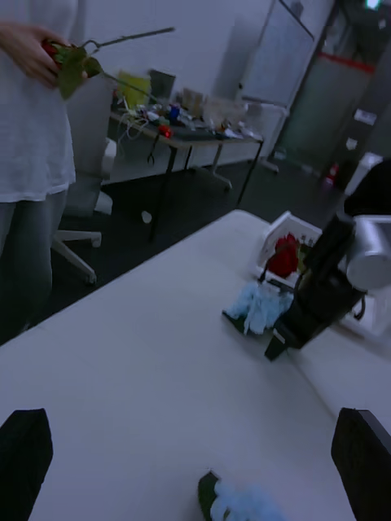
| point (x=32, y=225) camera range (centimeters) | 96 |
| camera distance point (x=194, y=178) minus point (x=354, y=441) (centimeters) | 360 |
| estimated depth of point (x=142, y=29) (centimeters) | 213 |
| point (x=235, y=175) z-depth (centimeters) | 427 |
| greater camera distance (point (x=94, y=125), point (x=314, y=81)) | point (x=314, y=81) |
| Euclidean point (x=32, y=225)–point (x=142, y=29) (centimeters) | 187 |
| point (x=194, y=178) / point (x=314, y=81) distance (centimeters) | 316 |
